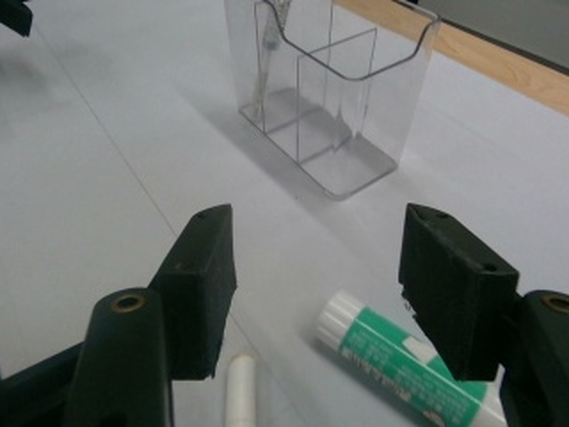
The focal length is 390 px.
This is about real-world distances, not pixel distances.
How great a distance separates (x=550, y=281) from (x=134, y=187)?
10.09 inches

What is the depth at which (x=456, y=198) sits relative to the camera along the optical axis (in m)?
0.247

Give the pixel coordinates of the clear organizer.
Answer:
(326,98)

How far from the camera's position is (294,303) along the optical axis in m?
0.201

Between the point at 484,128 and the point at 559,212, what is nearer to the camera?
the point at 559,212

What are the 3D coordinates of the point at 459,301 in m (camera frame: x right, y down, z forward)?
(0.035, 0.018, 0.077)

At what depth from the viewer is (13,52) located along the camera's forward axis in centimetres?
38.1

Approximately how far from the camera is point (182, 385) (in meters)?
0.176

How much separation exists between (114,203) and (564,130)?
32.8 centimetres

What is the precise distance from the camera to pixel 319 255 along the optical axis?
221 mm

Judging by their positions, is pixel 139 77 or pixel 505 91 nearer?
pixel 505 91

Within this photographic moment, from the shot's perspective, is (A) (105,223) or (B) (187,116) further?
(B) (187,116)

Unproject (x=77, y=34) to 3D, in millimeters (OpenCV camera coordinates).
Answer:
(-219, -189, 404)

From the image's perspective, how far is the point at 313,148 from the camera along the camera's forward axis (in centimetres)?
23.8

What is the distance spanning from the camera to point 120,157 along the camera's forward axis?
11.04 inches

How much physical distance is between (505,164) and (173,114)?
0.253 metres

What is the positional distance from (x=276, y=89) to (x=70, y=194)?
154 millimetres

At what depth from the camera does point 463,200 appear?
0.246 meters
